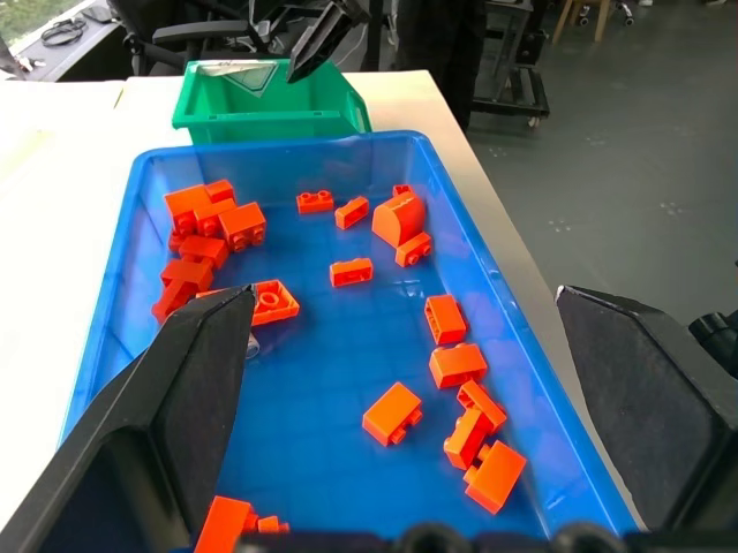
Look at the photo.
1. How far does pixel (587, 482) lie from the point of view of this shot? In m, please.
Its depth is about 0.19 m.
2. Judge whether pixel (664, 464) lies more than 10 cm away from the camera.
No.
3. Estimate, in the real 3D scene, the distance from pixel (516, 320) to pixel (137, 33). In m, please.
Just about 1.16 m.
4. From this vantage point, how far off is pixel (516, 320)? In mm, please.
It's 249 mm away.
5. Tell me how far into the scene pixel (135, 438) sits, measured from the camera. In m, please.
The camera is 0.06 m from pixel (135, 438).
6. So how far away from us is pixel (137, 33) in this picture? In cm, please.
104 cm or so.
